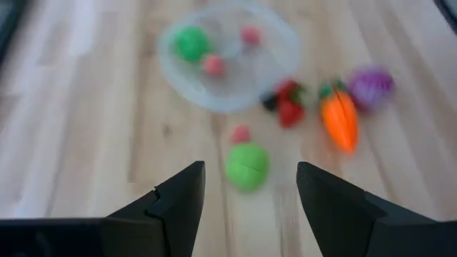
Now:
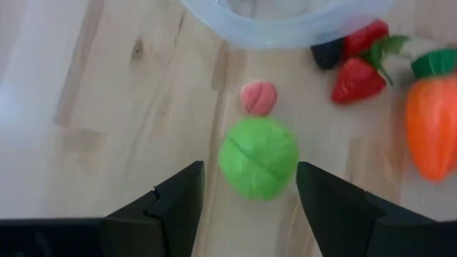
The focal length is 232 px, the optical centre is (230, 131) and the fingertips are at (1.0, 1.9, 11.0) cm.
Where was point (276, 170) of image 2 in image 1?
[256, 166]
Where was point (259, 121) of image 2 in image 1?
[243, 145]
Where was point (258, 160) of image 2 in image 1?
[245, 164]
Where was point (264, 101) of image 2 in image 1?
[242, 135]
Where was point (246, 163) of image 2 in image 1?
[240, 167]
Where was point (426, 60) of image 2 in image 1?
[322, 90]
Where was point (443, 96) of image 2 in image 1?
[333, 104]
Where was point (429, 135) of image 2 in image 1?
[336, 125]
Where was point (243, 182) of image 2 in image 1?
[241, 177]
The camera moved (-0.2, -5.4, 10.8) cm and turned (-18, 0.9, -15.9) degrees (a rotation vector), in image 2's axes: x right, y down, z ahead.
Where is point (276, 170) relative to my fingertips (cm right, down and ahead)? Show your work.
Same point in image 1: (256, 166)
Lens distortion: small
Without the rotation = (256, 166) rotated by (18, -0.9, 15.9) degrees = (252, 99)
Parallax in y = 99 − 170 = -71 px
Pixels from centre = 99 − 131 = -32 px
Depth = (focal length × move down − pixels from centre × move ahead) / parallax = (232 × (-5.4) − (-32) × 10.8) / (-71) = (-1252.8 − (-345.6)) / (-71) = -907.2 / (-71) = 12.8 cm
Right of the camera = (x − centre x) × depth / focal length = (276 − 230) × 12.8 / 232 = 2.5 cm
Down from the camera = (y − centre y) × depth / focal length = (170 − 131) × 12.8 / 232 = 2.2 cm
From the fingertips = (right, down, depth) − fingertips = (2.5, 2.2, 12.8) − (1.0, 1.9, 11.0) = (1.5, 0.3, 1.8) cm
Between the fingers? no
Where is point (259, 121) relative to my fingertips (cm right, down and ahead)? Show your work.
Same point in image 1: (243, 145)
Lens distortion: small
Without the rotation = (243, 145) rotated by (18, -0.9, 15.9) degrees = (246, 74)
Parallax in y = 74 − 121 = -47 px
Pixels from centre = 74 − 131 = -57 px
Depth = (focal length × move down − pixels from centre × move ahead) / parallax = (232 × (-5.4) − (-57) × 10.8) / (-47) = (-1252.8 − (-615.6)) / (-47) = -637.2 / (-47) = 13.6 cm
Right of the camera = (x − centre x) × depth / focal length = (259 − 230) × 13.6 / 232 = 1.7 cm
Down from the camera = (y − centre y) × depth / focal length = (121 − 131) × 13.6 / 232 = -0.6 cm
From the fingertips = (right, down, depth) − fingertips = (1.7, -0.6, 13.6) − (1.0, 1.9, 11.0) = (0.7, -2.5, 2.6) cm
Between the fingers? no
